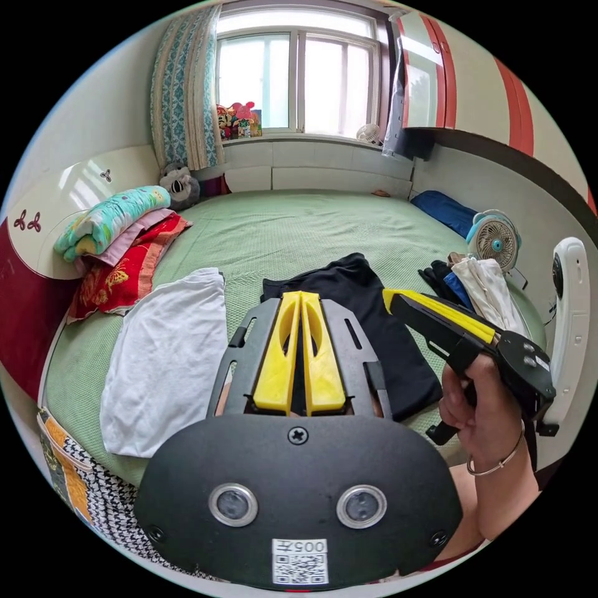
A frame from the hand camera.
sensor-to-pixel (261, 156) distance	1111 millimetres
pixel (209, 230) or pixel (307, 188) farther away	pixel (307, 188)
measured distance pixel (230, 243) to pixel (307, 188)	1086 millimetres
Distance (pixel (240, 384), pixel (209, 230))	880 millimetres
distance from pixel (349, 370) to pixel (261, 156)	1630 millimetres
camera-to-pixel (293, 277) distance	446 millimetres
